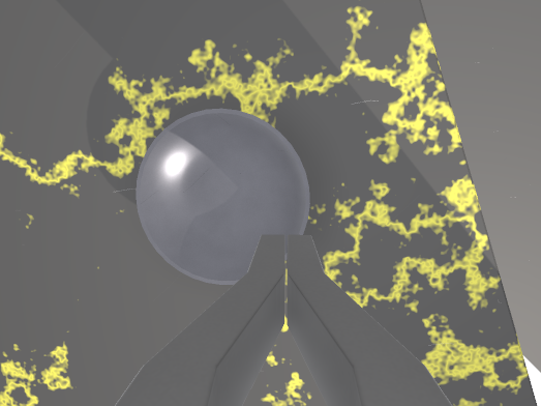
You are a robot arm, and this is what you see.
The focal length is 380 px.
1. Pixel (x=37, y=19) — depth? Measure in cm. Tell me briefly.
Roughly 30.3 centimetres from the viewpoint.
2. Compared to pixel (x=453, y=162), how much farther from the lens is pixel (x=39, y=155)? Measure in cm. Tell me briefly.
Something like 4.4 centimetres.
3. So how far away from us is pixel (x=237, y=15) in this picture? Measure in cm. Tell me briefly.
Estimated at 28.2 centimetres.
4. What's the 3D distance pixel (x=370, y=1) to pixel (x=237, y=15)? Measure in cm. Tell me briefly.
Estimated: 9.7 centimetres.
